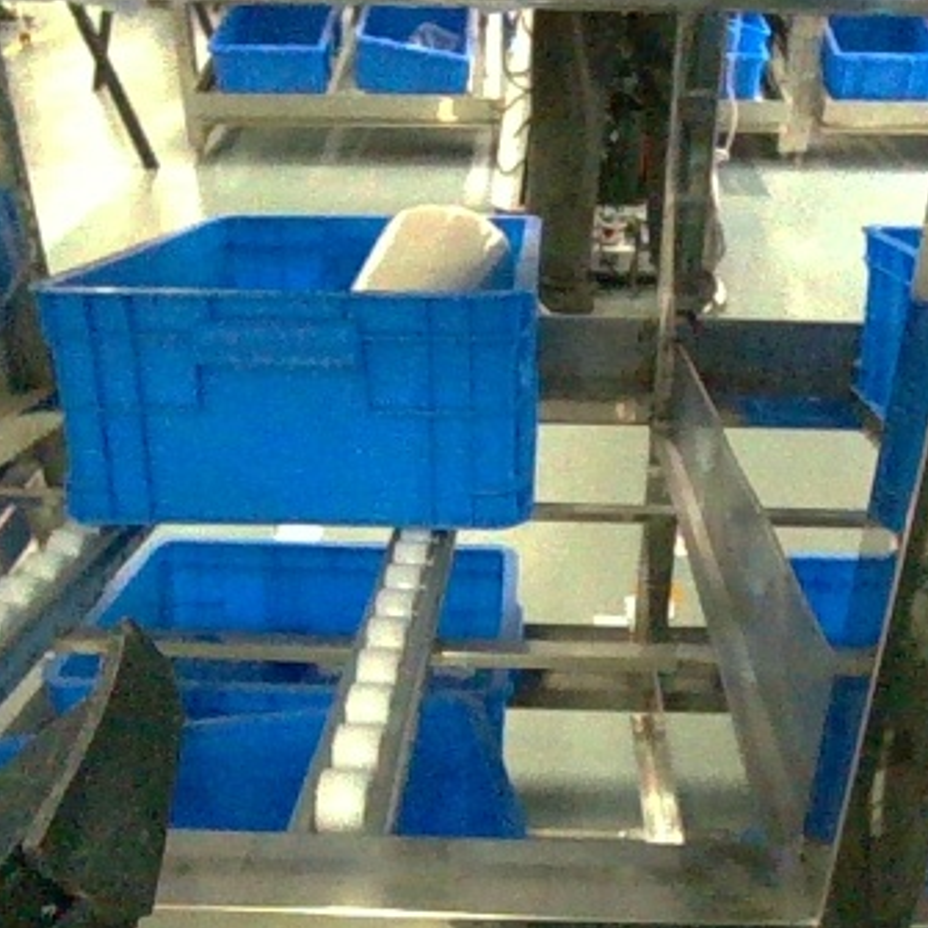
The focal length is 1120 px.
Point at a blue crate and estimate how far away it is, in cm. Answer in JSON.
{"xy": [294, 374], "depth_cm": 70.6}
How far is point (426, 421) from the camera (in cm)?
72.1
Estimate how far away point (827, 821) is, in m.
0.434
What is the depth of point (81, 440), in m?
0.730
